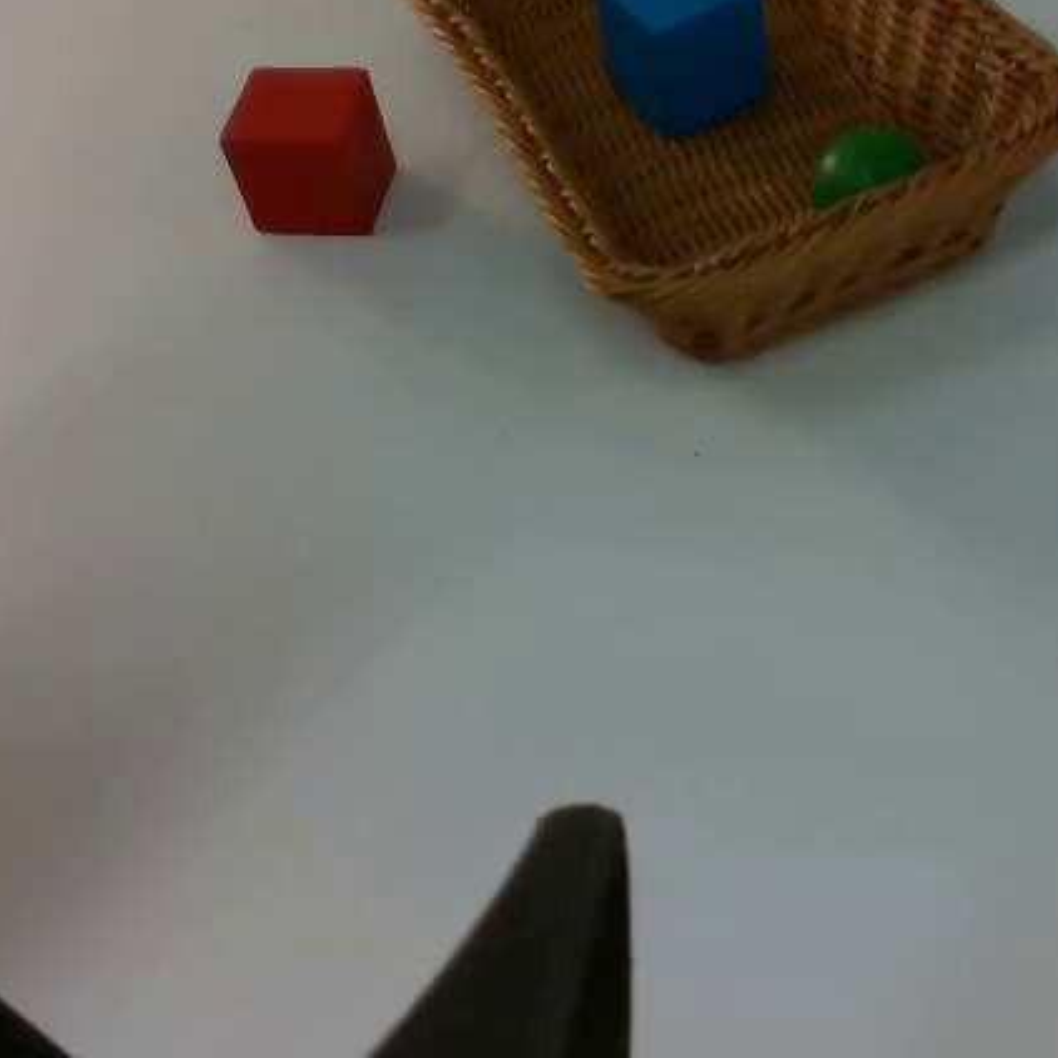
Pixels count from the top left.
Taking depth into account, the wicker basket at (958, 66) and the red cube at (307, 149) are 25 centimeters apart.
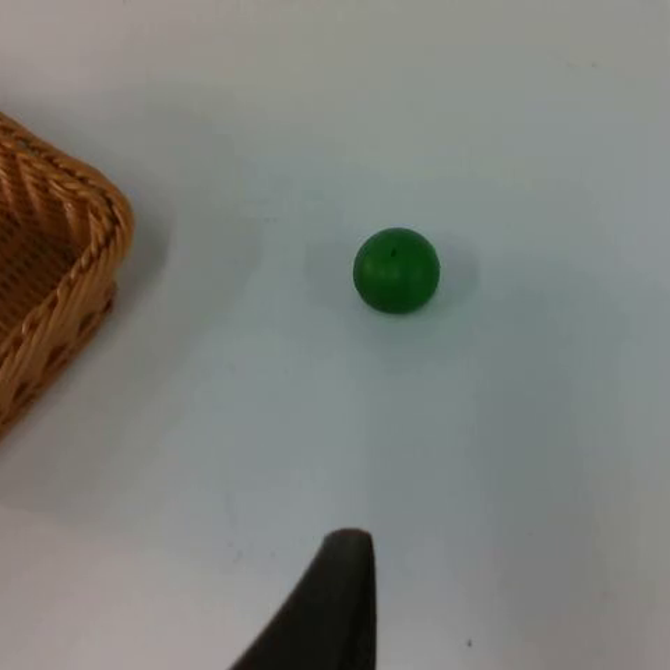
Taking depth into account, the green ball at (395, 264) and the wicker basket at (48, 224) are 19 centimeters apart.
